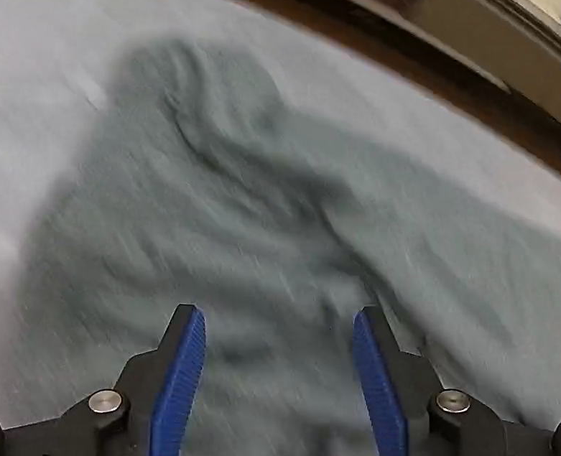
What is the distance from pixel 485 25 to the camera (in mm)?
1164

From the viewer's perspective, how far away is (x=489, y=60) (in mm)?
1248

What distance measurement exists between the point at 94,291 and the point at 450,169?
0.303m

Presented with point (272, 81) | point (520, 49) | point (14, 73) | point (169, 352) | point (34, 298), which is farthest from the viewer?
point (520, 49)

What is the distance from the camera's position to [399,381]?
3.37 inches

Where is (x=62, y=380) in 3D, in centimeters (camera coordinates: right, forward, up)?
(-9.8, 17.5, -7.0)

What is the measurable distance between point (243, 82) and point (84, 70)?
0.395 ft

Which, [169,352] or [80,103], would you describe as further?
[80,103]

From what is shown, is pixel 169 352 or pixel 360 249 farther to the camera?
pixel 360 249

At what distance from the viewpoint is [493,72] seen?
50.14 inches

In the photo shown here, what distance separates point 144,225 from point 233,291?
0.198 feet

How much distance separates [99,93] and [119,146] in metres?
0.049

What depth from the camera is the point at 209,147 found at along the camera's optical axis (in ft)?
0.921

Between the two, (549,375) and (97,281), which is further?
(549,375)

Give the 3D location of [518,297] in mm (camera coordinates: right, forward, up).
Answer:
(191, 318, -58)

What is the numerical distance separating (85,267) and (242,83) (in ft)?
0.623

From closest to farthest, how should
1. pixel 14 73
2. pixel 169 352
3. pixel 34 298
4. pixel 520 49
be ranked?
pixel 169 352
pixel 34 298
pixel 14 73
pixel 520 49

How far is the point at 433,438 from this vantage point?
71 millimetres

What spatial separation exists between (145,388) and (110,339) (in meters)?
0.126

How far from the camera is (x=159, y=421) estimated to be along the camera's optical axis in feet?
0.244

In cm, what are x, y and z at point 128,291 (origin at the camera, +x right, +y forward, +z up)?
(-7.5, 21.1, -3.2)

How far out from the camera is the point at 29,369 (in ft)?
0.560

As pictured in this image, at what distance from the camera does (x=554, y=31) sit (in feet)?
3.789
